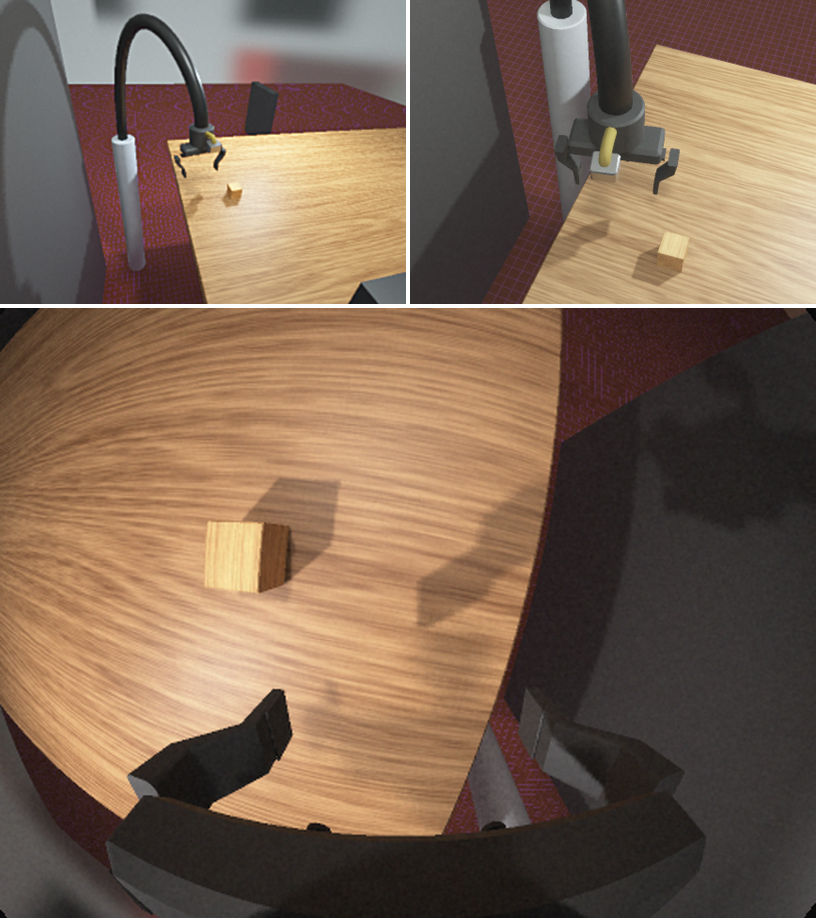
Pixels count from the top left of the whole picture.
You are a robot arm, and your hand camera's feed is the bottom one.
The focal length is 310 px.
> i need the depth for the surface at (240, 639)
0.183 meters.
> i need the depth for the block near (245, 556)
0.137 meters.
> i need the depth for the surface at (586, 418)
0.820 meters.
